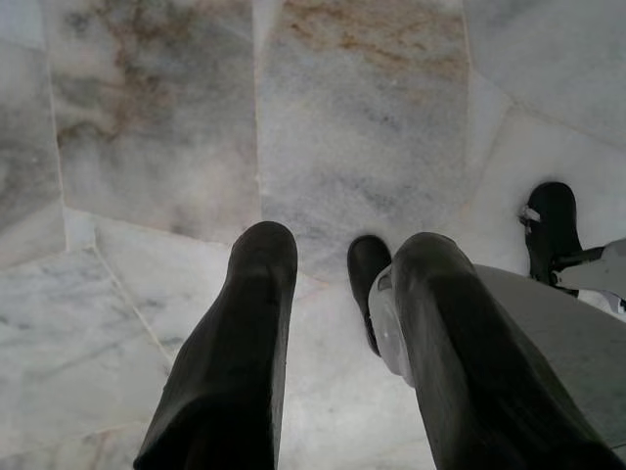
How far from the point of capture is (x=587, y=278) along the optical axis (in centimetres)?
48.9

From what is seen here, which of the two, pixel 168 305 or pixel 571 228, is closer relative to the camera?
pixel 571 228

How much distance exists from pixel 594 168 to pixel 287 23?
0.517 meters

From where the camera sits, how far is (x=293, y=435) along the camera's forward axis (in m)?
0.674

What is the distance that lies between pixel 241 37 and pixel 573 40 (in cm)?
49.3

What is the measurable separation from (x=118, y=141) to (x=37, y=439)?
54.2 centimetres

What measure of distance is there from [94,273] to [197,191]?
0.222m

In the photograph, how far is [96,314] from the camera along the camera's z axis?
0.660m

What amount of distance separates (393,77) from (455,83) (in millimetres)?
93

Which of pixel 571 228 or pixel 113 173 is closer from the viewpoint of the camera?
pixel 571 228

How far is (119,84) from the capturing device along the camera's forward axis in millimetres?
606

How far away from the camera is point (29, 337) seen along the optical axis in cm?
66.9

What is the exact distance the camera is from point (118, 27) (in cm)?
59.4

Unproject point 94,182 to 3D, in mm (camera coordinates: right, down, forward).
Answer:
(-350, -84, 627)

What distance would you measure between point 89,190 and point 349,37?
1.540 feet

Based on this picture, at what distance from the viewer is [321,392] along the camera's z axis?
0.662 metres

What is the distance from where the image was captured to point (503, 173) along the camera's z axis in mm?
606

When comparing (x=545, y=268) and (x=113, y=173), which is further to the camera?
(x=113, y=173)

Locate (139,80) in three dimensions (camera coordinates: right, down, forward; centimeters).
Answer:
(-26.8, -23.7, 60.4)

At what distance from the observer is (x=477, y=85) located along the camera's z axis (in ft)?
1.936

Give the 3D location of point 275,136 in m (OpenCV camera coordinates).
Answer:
(-0.060, -0.151, 0.607)
